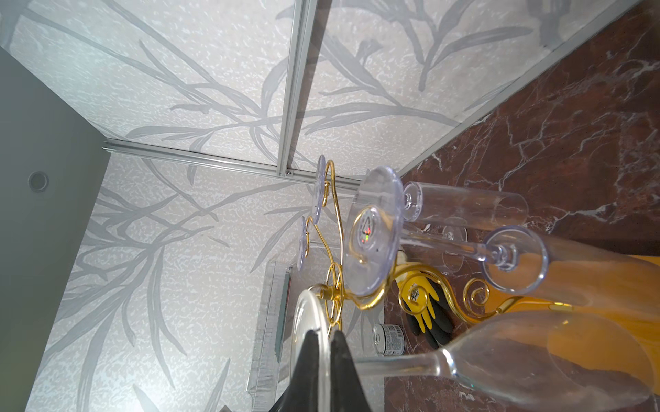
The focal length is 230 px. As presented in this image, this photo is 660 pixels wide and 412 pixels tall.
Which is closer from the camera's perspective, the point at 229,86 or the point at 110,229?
the point at 229,86

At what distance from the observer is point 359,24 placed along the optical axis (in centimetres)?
36.6

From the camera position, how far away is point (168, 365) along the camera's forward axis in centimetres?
65.6

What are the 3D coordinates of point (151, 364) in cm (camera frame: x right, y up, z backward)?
(-47.8, -41.2, -64.7)

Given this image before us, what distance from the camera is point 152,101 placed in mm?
560

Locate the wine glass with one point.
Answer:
(403, 361)

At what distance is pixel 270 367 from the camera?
70.8 centimetres

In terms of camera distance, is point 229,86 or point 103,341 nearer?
point 229,86

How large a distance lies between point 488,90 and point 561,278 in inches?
17.39

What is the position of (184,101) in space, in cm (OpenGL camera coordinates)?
(-33.0, 23.6, -55.4)

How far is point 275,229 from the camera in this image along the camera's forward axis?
81.2 centimetres

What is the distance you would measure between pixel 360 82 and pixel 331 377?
495mm

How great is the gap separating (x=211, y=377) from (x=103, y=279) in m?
0.406

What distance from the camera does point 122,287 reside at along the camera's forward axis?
2.199 ft

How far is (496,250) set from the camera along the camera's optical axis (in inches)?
6.33

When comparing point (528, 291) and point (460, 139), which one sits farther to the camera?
point (460, 139)

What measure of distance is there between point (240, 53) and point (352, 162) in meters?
0.443

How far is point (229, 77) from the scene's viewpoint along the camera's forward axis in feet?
1.576
